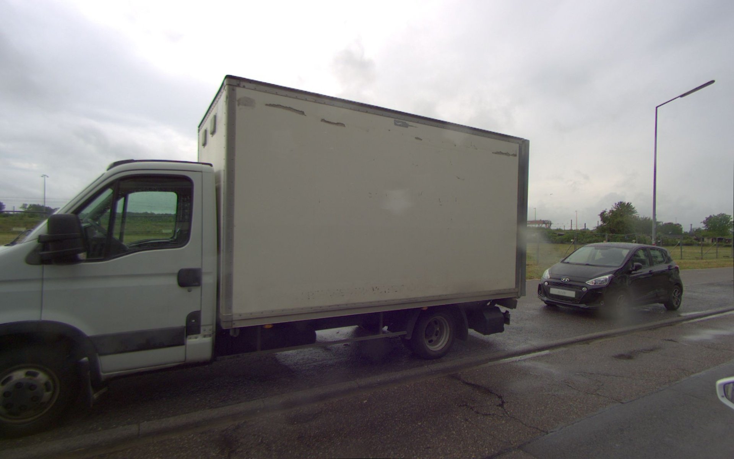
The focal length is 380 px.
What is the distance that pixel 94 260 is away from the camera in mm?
3026

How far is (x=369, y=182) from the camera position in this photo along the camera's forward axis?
4.17 meters

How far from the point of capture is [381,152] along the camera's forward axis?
4.25 m

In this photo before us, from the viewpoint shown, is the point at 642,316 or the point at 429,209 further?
the point at 642,316

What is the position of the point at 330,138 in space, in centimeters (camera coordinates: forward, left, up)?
(394, 41, 94)

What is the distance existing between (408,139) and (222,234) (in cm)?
233

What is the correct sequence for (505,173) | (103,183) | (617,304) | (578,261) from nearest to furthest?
(103,183), (505,173), (617,304), (578,261)

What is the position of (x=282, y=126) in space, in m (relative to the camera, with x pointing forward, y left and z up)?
(3.65, 0.85, 0.99)

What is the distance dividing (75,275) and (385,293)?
2.87 m

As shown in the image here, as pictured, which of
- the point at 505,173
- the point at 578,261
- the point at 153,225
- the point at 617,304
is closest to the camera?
the point at 153,225

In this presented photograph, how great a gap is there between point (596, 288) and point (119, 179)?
325 inches

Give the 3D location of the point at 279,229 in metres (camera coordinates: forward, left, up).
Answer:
(3.68, 0.88, 0.03)

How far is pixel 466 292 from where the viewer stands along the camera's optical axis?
5031 millimetres

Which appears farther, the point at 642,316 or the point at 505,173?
the point at 642,316

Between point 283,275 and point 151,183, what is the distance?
1.41 metres

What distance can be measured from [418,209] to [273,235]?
1.78 meters

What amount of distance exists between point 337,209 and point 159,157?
5.60ft

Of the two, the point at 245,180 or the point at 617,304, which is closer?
the point at 245,180

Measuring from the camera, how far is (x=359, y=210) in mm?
4138

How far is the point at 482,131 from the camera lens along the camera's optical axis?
196 inches

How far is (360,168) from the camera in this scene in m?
4.12

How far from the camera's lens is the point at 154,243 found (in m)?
3.24

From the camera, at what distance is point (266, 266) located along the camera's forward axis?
11.9 feet
